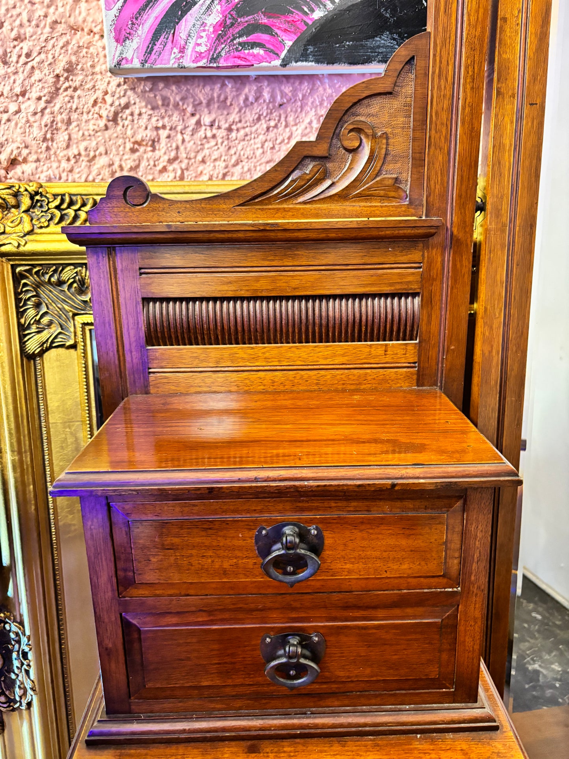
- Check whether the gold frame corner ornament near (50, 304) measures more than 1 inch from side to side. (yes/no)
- Yes
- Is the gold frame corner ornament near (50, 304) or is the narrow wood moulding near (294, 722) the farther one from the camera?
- The gold frame corner ornament
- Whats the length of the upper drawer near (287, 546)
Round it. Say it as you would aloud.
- Ten inches
